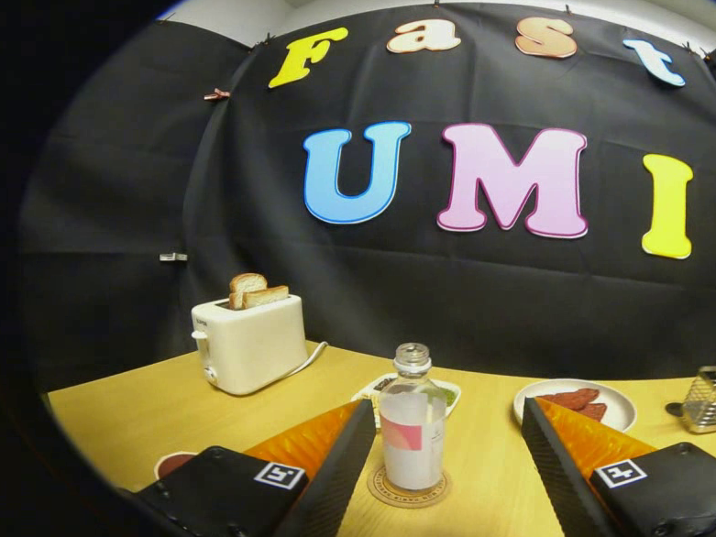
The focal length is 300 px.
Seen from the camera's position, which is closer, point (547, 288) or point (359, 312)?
point (547, 288)

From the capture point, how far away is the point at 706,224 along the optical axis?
334 mm

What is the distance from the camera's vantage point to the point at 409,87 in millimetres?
681

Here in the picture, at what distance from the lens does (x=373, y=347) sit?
74.1 centimetres

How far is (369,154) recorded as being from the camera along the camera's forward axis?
729mm

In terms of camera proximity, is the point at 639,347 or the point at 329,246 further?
the point at 329,246

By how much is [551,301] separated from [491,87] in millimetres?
634

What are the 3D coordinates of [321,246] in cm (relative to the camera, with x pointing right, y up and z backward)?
(-10.0, 6.7, -79.8)

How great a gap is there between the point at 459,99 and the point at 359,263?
21.36 inches

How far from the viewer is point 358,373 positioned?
56.2 centimetres

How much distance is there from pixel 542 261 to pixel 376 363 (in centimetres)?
43.7

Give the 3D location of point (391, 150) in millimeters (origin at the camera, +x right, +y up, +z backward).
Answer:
(66, 336, -700)

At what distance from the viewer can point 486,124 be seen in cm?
59.2

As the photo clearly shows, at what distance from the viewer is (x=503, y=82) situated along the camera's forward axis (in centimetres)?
56.6

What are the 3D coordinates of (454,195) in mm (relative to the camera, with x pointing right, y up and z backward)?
(207, 190, -632)

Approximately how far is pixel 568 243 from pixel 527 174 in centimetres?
20.0

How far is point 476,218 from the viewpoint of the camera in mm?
611

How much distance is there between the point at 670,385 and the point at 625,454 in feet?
1.922

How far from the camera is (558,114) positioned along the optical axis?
1.671ft

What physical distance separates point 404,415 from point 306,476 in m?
0.138

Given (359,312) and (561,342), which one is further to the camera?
(359,312)
